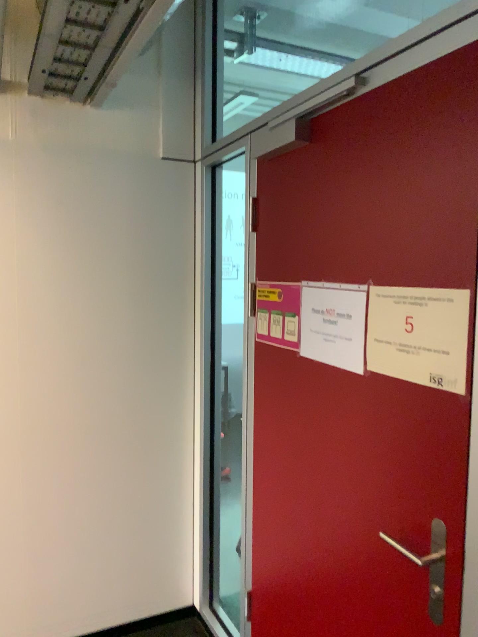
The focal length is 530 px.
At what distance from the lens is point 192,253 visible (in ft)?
7.78

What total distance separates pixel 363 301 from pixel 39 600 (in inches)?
74.7

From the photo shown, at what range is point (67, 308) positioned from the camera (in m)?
2.18

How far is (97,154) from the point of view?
2.20 meters

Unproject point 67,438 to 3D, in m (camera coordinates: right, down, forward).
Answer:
(-0.72, 0.53, 2.22)

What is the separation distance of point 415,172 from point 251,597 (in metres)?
1.63

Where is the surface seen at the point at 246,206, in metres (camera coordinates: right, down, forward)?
(0.03, -0.38, 1.91)

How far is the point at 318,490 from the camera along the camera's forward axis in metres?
1.53

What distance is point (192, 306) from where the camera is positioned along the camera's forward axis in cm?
240

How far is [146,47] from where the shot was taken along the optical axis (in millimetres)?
2266

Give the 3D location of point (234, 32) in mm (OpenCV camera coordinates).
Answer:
(-18, -1286, 2438)

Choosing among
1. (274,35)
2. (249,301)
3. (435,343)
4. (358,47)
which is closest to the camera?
(435,343)

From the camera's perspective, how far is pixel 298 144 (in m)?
1.61

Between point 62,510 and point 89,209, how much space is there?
127 centimetres

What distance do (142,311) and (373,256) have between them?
50.7 inches

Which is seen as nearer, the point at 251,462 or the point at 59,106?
the point at 251,462

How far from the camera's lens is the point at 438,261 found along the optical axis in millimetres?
1107

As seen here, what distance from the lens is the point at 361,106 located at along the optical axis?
1327 millimetres

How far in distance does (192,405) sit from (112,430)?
0.37m

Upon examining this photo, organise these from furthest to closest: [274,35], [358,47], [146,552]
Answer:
[358,47]
[274,35]
[146,552]

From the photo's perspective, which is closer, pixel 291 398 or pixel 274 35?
pixel 291 398

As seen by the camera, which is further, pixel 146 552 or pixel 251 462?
pixel 146 552

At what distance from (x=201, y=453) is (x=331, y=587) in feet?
3.31
